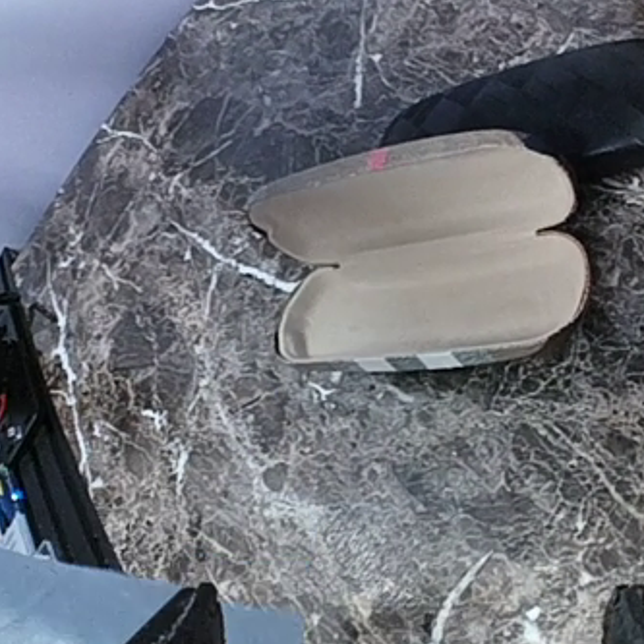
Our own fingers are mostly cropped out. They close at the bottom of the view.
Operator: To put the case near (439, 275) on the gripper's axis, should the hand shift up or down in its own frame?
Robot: It's down in the gripper's frame.
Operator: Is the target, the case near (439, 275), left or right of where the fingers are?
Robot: Right, judging by the image.
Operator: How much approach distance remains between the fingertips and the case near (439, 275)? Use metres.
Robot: Around 0.229 metres forward.
